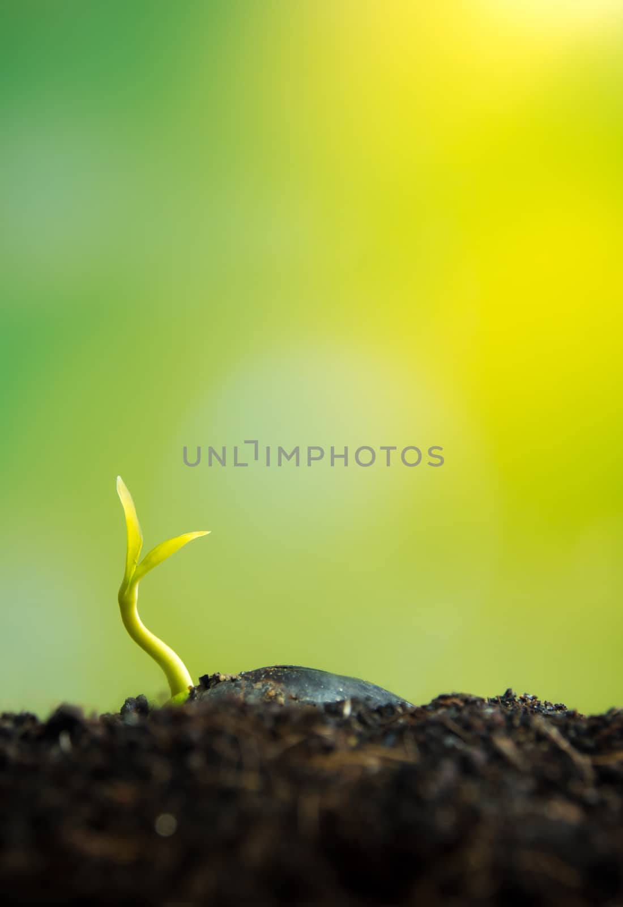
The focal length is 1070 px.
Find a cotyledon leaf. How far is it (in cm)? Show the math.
Location: (131, 530)
Edge pixels: (119, 475), (128, 581)
Apparent size = √((128 − 119)² + (581 − 475)²) = 106 px
True size ≈ 1.1 cm
Distance = focal length × true size ÷ apparent size = 1070 × 1.1 ÷ 106 = 11.1 cm
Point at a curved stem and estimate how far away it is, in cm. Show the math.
Location: (152, 641)
Edge pixels: (119, 590), (187, 694)
Apparent size = √((187 − 119)² + (694 − 590)²) = 124 px
True size ≈ 1.3 cm
Distance = focal length × true size ÷ apparent size = 1070 × 1.3 ÷ 124 = 11.2 cm
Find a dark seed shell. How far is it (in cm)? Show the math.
Location: (294, 687)
Edge pixels: (200, 681), (410, 703)
Apparent size = √((410 − 200)² + (703 − 681)²) = 211 px
True size ≈ 2.1 cm
Distance = focal length × true size ÷ apparent size = 1070 × 2.1 ÷ 211 = 10.6 cm
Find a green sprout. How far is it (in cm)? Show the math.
Location: (131, 595)
Edge pixels: (119, 475), (171, 700)
Apparent size = √((171 − 119)² + (700 − 475)²) = 231 px
True size ≈ 2.4 cm
Distance = focal length × true size ÷ apparent size = 1070 × 2.4 ÷ 231 = 11.1 cm
